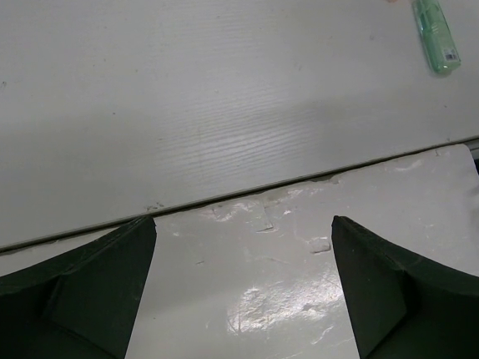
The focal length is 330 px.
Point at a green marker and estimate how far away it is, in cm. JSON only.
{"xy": [441, 50], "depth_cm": 31.1}
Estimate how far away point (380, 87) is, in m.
0.302
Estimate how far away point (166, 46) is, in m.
0.268
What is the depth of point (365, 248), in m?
0.102
